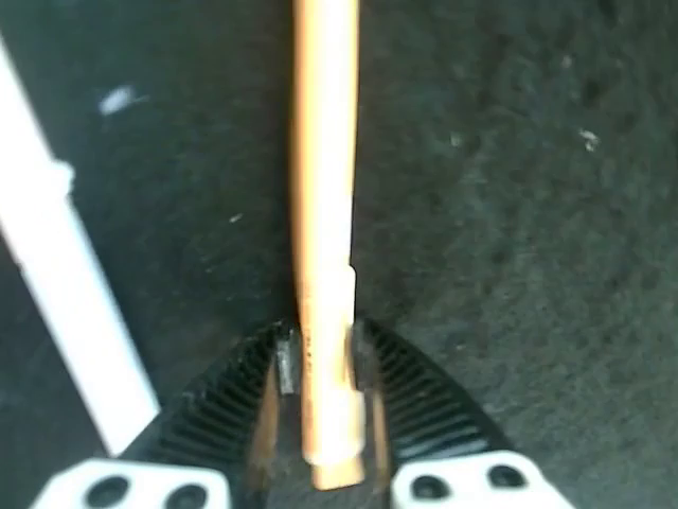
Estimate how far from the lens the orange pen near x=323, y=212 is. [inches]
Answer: Approximately 5.0 in
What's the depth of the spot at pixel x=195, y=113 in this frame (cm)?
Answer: Approximately 11.9 cm
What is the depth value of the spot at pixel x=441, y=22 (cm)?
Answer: Approximately 11.9 cm
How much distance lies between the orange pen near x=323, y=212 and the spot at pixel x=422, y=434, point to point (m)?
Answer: Approximately 0.062 m
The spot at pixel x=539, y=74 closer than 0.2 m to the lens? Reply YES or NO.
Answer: YES
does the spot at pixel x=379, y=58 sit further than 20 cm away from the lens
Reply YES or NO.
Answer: NO
